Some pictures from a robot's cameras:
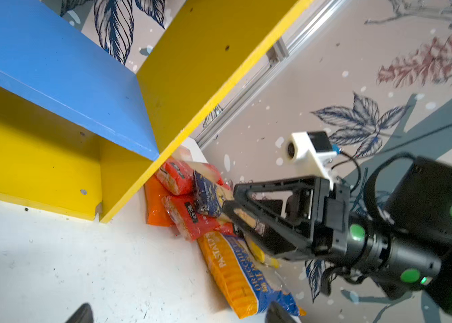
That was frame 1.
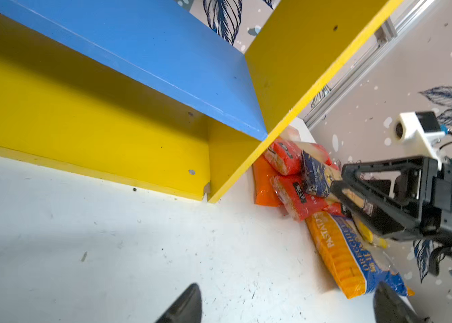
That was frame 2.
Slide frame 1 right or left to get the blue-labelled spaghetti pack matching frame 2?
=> right
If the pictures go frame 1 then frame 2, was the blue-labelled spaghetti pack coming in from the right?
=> no
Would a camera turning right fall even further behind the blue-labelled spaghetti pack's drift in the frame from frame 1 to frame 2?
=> no
